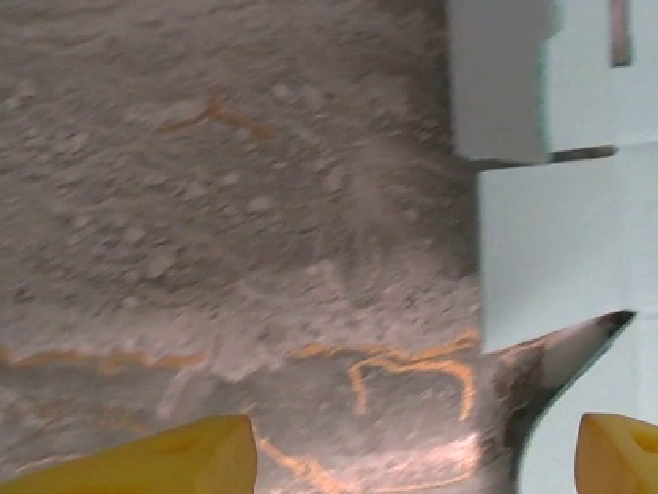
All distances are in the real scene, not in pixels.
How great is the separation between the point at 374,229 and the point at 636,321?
70mm

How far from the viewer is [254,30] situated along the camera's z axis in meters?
0.12

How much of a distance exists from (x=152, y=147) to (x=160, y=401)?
5.1cm

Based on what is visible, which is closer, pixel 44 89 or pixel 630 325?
pixel 44 89

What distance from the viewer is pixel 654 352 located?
14.6 cm

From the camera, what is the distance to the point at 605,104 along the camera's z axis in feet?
0.44

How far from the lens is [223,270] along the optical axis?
12.9cm

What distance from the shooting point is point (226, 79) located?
4.81 inches

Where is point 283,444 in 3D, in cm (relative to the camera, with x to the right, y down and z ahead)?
(-1.0, 4.2, 13.7)

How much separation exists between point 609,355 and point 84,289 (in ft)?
0.39

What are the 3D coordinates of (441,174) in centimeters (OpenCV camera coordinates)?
(2.4, -1.6, 13.1)

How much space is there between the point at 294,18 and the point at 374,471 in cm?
9.9

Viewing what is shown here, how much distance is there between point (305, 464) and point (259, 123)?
0.243 feet

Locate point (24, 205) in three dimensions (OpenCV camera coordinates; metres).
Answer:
(-0.056, -0.008, 0.122)

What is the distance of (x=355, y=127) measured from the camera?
0.13 meters

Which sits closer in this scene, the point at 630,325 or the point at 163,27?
the point at 163,27

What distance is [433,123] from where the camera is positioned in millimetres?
129

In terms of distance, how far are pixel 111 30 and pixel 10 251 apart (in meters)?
0.04

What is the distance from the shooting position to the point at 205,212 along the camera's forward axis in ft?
0.41

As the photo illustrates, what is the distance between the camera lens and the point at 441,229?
0.438 ft
